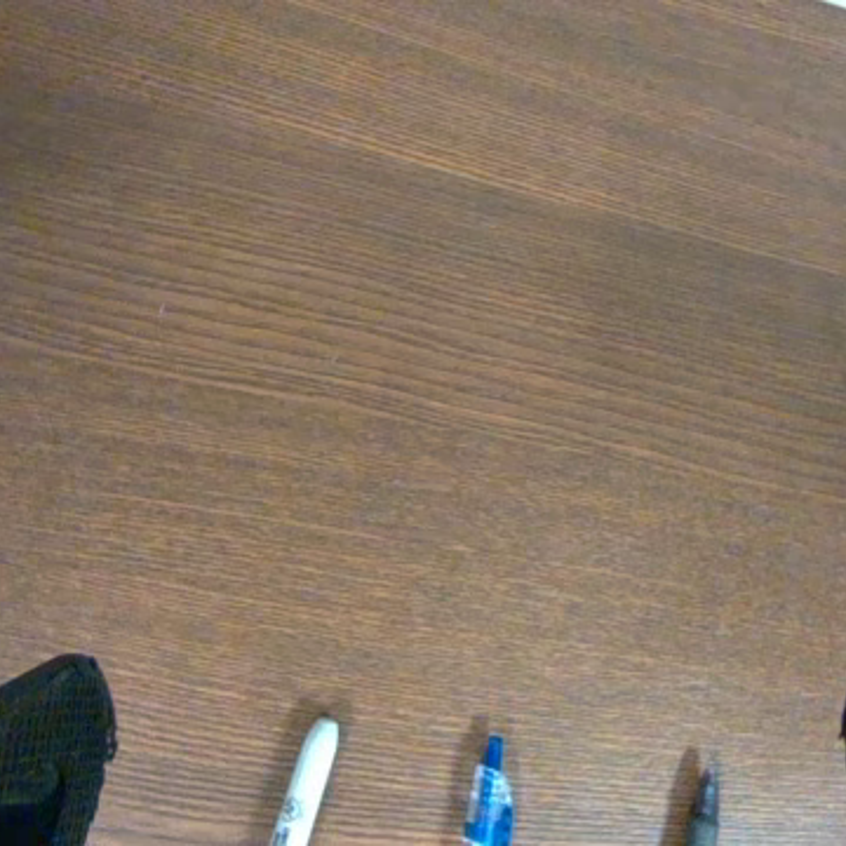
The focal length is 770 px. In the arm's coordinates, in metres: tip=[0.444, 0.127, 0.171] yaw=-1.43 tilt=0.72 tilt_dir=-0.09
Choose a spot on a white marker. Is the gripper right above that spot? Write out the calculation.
White marker: at (318, 750)
Going straight down, the gripper lands at: (386, 641)
Error right in the picture ~ -0.021 m
Error up in the picture ~ -0.034 m
Picture right, in the arm's axes = (cos(yaw), sin(yaw)) = (cos(-1.43), sin(-1.43)) = (0.140, -0.990)
Picture up, in the arm's axes = (-sin(yaw), cos(yaw)) = (0.990, 0.140)
Move = error right * picture right + error up * picture up = -0.021 * (0.140, -0.990) + (-0.034) * (0.990, 0.140) = (-0.037, 0.016) m
Goal = tip + move = (0.444, 0.127) + (-0.037, 0.016) = (0.407, 0.143) m
Distance to move = sqrt((-0.037)**2 + 0.016**2) = 0.040 m
Lined up (within 0.02 m)? 0.040 >= 0.02, so no
